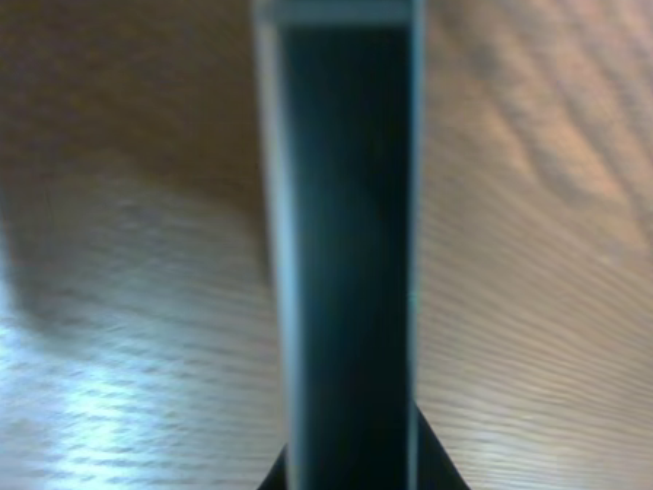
Query: What's the camera depth reading for the point at [244, 28] in inches? No need to be exact.
Result: 4
Query: Which has the larger depth value, the point at [76, 216] or the point at [615, 159]?
Result: point at [615, 159]
Query: Depth estimate for the point at [0, 464], please. Give it in inches. No need to be exact.
Result: 4
